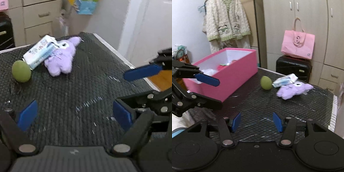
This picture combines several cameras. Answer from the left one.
- the green soft ball at 21,71, width
- around 47 millimeters
- How far does the green soft ball at 21,71 sit from the table at 71,95?
- around 111 millimeters
- Compute the depth of the green soft ball at 21,71 in camera coordinates.
- around 312 millimeters
